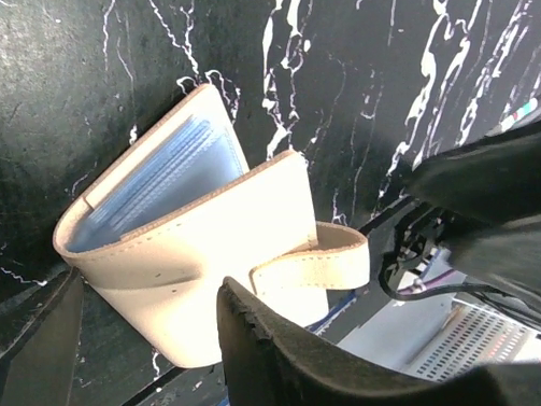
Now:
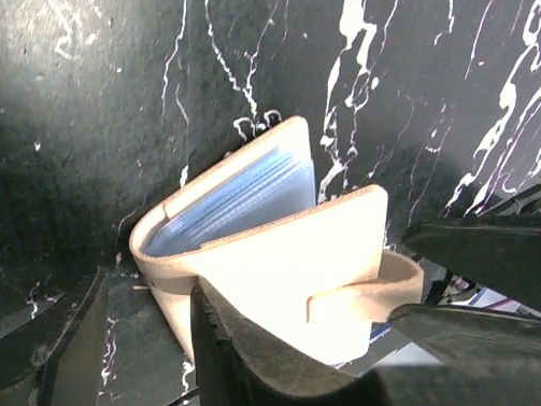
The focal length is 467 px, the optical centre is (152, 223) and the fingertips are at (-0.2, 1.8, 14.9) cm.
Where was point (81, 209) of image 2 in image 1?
[32, 171]
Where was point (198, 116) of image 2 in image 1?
[141, 73]
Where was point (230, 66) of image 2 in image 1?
[168, 21]
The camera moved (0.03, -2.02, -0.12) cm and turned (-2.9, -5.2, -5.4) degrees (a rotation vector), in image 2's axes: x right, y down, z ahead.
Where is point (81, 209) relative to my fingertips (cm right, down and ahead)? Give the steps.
In image 1: (32, 171)
Lens distortion: small
With the camera's turn undone = (32, 171) rotated by (2.9, 5.2, 5.4) degrees = (82, 139)
Parallax in y = 139 − 209 = -70 px
Pixels from centre = 139 − 223 = -84 px
Depth = (focal length × move down − pixels from centre × move ahead) / parallax = (467 × (-2.02) − (-84) × (-0.12)) / (-70) = (-943.34 − 10.08) / (-70) = -953.42 / (-70) = 13.6 cm
Right of the camera = (x − centre x) × depth / focal length = (81 − 152) × 13.6 / 467 = -2.1 cm
Down from the camera = (y − centre y) × depth / focal length = (209 − 223) × 13.6 / 467 = -0.4 cm
From the fingertips = (right, down, depth) − fingertips = (-2.1, -0.4, 13.6) − (-0.2, 1.8, 14.9) = (-1.9, -2.2, -1.3) cm
Between the fingers? no
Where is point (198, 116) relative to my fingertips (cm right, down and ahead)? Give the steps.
In image 1: (141, 73)
Lens distortion: small
With the camera's turn undone = (141, 73) rotated by (2.9, 5.2, 5.4) degrees = (199, 48)
Parallax in y = 48 − 116 = -68 px
Pixels from centre = 48 − 223 = -175 px
Depth = (focal length × move down − pixels from centre × move ahead) / parallax = (467 × (-2.02) − (-175) × (-0.12)) / (-68) = (-943.34 − 21) / (-68) = -964.34 / (-68) = 14.2 cm
Right of the camera = (x − centre x) × depth / focal length = (198 − 152) × 14.2 / 467 = 1.4 cm
Down from the camera = (y − centre y) × depth / focal length = (116 − 223) × 14.2 / 467 = -3.3 cm
From the fingertips = (right, down, depth) − fingertips = (1.4, -3.3, 14.2) − (-0.2, 1.8, 14.9) = (1.6, -5.1, -0.7) cm
Between the fingers? no
